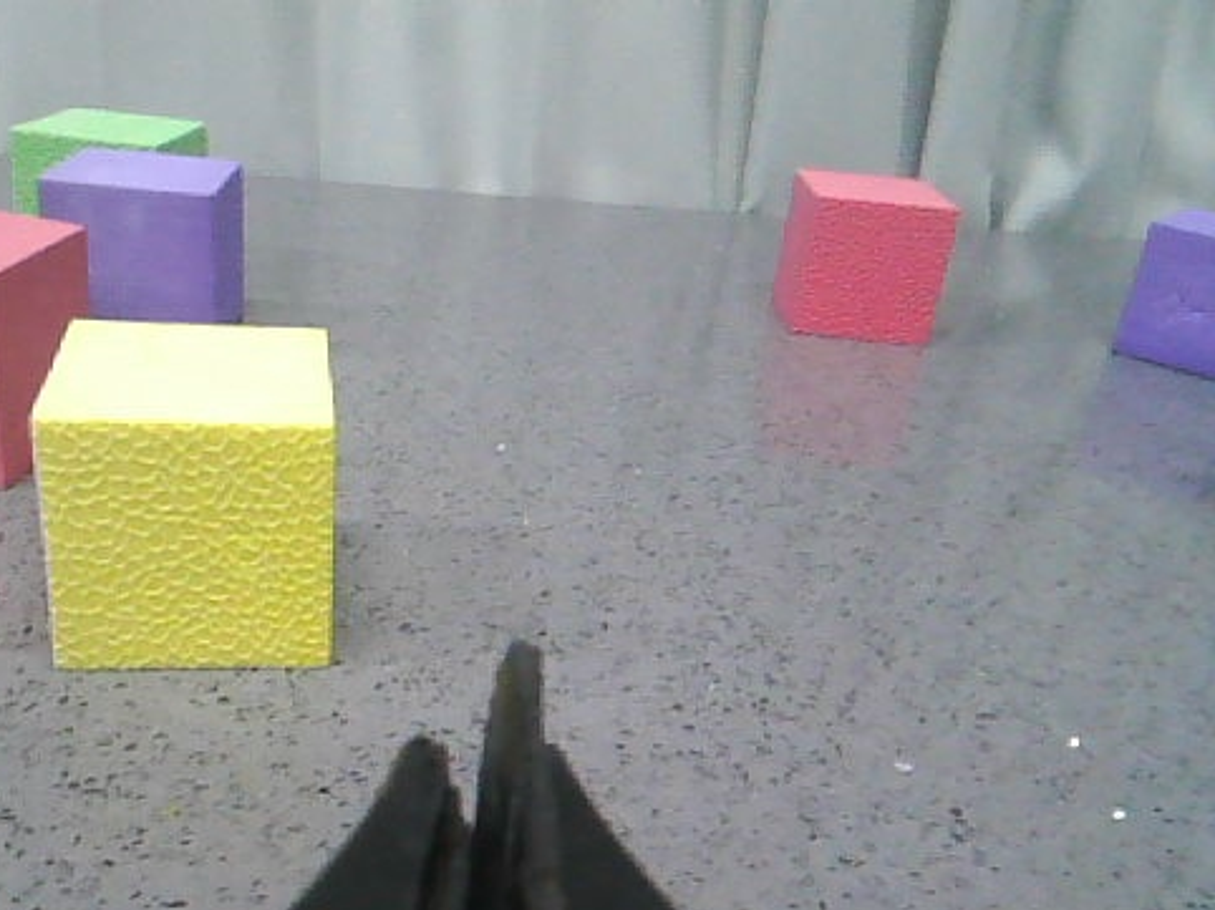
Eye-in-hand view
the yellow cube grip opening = 5.9 centimeters
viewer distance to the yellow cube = 25.0 centimeters
